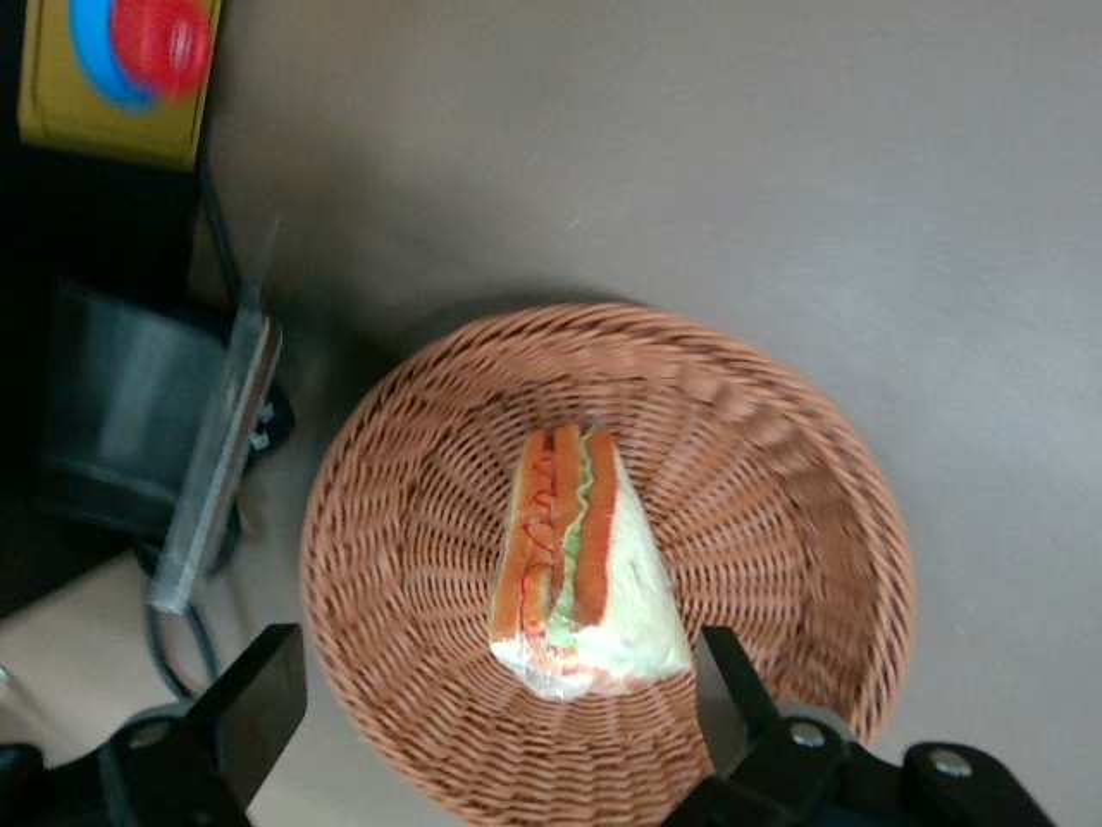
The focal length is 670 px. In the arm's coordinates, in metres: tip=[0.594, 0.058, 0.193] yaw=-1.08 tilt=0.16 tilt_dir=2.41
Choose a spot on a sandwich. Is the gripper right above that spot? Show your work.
Sandwich: at (582, 610)
Where the gripper would land: (571, 477)
Gap right in the image ≈ 0.011 m
Gap up in the image ≈ -0.030 m
Image right, in the arm's axes = (cos(yaw), sin(yaw)) = (cos(-1.08), sin(-1.08)) = (0.471, -0.882)
Image up, in the arm's axes = (-sin(yaw), cos(yaw)) = (0.882, 0.471)
Move = gap right * image right + gap up * image up = 0.011 * (0.471, -0.882) + (-0.030) * (0.882, 0.471) = (-0.021, -0.024) m
Goal = tip + move = (0.594, 0.058) + (-0.021, -0.024) = (0.573, 0.034) m
Length of the move = sqrt((-0.021)^2 + (-0.024)^2) = 0.032 m
Lined up (within 0.02 m)? 0.032 >= 0.02, so no
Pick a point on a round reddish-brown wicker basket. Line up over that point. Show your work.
Round reddish-brown wicker basket: at (770, 509)
Where the gripper would land: (571, 477)
Gap right in the image ≈ 0.095 m
Gap up in the image ≈ -0.029 m
Image right, in the arm's axes = (cos(yaw), sin(yaw)) = (cos(-1.08), sin(-1.08)) = (0.471, -0.882)
Image up, in the arm's axes = (-sin(yaw), cos(yaw)) = (0.882, 0.471)
Move = gap right * image right + gap up * image up = 0.095 * (0.471, -0.882) + (-0.029) * (0.882, 0.471) = (0.019, -0.097) m
Goal = tip + move = (0.594, 0.058) + (0.019, -0.097) = (0.613, -0.039) m
Length of the move = sqrt(0.019^2 + (-0.097)^2) = 0.099 m
Lined up to begin with (within 0.02 m)? 0.099 >= 0.02, so no
